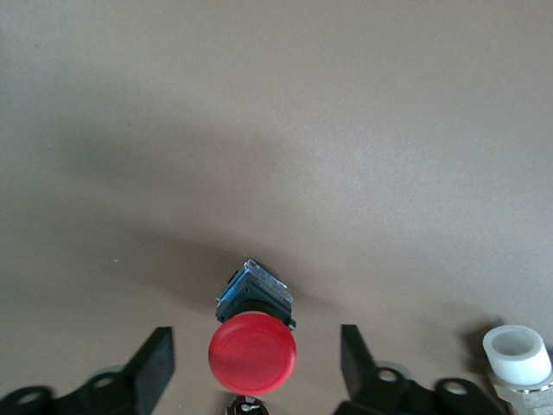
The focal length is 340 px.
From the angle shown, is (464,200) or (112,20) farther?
(464,200)

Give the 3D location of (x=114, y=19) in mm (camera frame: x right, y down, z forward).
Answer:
(-91, -107, 184)

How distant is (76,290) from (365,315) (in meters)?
0.188

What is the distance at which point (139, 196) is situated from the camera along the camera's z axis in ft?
0.665

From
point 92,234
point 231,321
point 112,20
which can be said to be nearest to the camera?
point 231,321

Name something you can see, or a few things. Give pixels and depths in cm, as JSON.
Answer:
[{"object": "brown tabletop", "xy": [276, 130], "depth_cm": 20.0}, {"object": "red button", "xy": [252, 353], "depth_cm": 14.0}]

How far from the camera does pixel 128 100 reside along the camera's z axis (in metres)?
0.192

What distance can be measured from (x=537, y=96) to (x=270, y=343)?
8.44 inches

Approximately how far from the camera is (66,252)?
206 millimetres

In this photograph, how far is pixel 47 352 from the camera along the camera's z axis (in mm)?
218

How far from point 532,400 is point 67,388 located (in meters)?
0.295

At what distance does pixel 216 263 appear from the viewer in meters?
0.213

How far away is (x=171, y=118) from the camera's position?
195 millimetres

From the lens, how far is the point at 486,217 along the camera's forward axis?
216 millimetres

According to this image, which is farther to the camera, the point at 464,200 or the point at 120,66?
the point at 464,200

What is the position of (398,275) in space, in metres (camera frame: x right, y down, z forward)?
(0.079, 0.042, 0.220)

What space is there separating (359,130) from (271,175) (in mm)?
60

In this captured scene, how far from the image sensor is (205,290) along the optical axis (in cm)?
21.6
